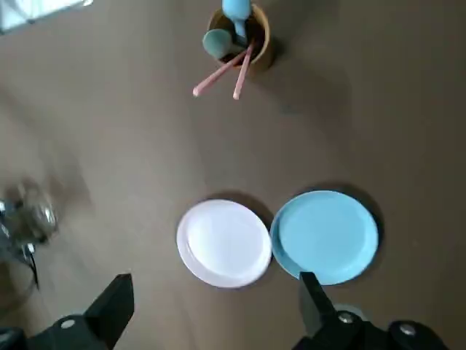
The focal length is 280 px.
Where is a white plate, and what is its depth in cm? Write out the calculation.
Location: (223, 243)
Opposite edges: (177, 243), (270, 243)
Size in pixels = 270 − 177 = 93 px
Physical size ≈ 18.5 cm
Distance = focal length × physical size / size in pixels = 280 × 18.5 / 93 = 55.7 cm
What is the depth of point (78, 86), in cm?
53.6
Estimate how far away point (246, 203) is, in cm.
53.0
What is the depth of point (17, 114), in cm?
57.8
